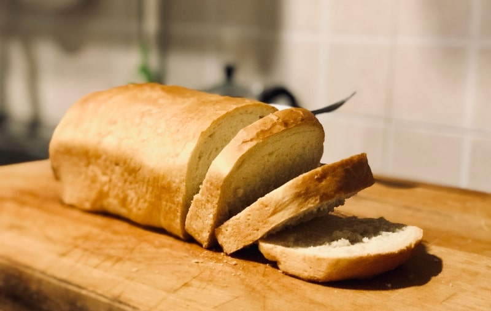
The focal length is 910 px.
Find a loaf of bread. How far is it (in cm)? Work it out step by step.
Pixel: (224, 179)
Edges: (61, 123), (420, 240)
Size in the image = √((420 - 61)² + (240 - 123)²) = 378 px
True size ≈ 27.0 cm
Depth = focal length × true size / size in the image = 910 × 27.0 / 378 = 65.0 cm
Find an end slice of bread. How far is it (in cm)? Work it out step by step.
Pixel: (340, 248)
Edges: (262, 252), (419, 243)
Size in the image = √((419 - 262)² + (252 - 243)²) = 157 px
True size ≈ 10.4 cm
Depth = focal length × true size / size in the image = 910 × 10.4 / 157 = 60.3 cm
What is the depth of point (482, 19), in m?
0.798
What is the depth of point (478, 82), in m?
0.807
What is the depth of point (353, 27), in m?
0.888
